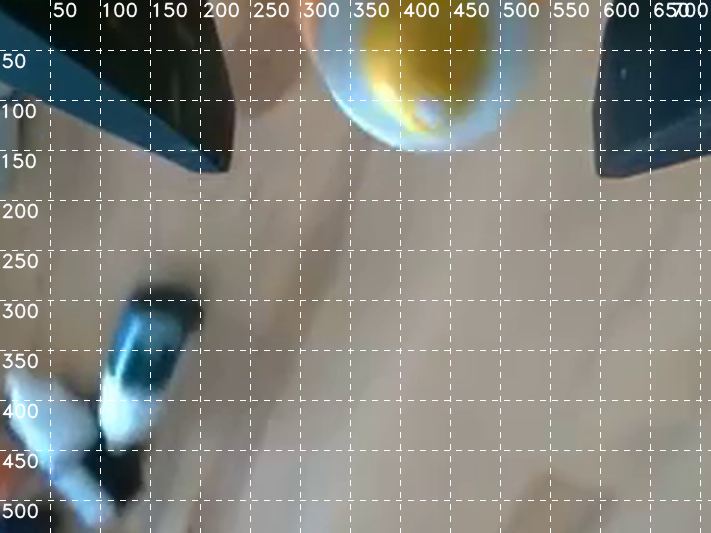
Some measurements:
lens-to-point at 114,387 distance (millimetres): 227
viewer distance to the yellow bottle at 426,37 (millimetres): 102
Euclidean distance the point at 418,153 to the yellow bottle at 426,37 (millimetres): 106
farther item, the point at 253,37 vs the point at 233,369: point at 233,369
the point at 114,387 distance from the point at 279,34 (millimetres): 100
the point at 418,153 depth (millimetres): 207
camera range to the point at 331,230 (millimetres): 219
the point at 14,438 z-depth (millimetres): 246
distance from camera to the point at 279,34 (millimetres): 196
